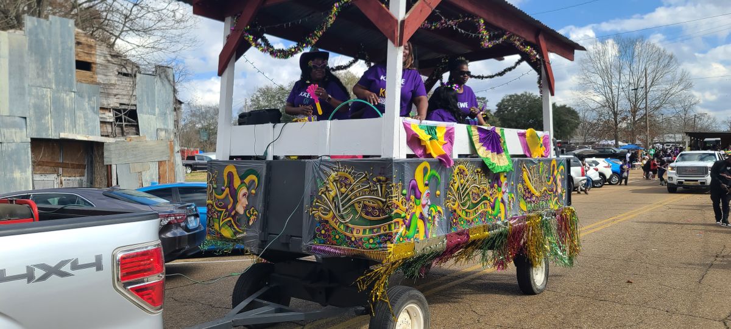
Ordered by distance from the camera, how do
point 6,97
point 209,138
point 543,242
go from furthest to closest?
point 209,138 → point 6,97 → point 543,242

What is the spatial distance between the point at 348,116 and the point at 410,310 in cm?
222

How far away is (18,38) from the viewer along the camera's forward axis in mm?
13461

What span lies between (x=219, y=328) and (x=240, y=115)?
254 centimetres

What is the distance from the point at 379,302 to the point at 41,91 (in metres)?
13.6

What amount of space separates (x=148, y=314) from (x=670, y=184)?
2311 centimetres

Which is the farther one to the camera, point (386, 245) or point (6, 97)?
point (6, 97)

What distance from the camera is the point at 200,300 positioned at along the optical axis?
6125mm

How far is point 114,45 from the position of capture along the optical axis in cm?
1945

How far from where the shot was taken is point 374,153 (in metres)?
4.03

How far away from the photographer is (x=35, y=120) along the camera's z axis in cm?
1366

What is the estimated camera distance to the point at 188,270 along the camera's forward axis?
812 centimetres

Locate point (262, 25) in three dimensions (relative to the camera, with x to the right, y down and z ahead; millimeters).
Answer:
(-1131, -1527, 5625)

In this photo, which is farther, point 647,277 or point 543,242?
point 647,277

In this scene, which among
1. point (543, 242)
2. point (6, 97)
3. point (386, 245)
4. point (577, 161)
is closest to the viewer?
point (386, 245)

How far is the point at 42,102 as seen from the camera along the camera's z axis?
13805 mm

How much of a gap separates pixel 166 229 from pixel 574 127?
47671 millimetres

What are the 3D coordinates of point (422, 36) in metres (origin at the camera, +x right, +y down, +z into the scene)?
(0.76, -1.71, 6.80)

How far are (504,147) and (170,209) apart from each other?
4.84 m

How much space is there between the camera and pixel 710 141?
41.2 meters

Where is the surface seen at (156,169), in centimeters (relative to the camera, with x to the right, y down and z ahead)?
(-677, 17, 1656)

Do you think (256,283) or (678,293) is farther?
(678,293)

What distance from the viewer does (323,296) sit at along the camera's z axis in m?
4.26
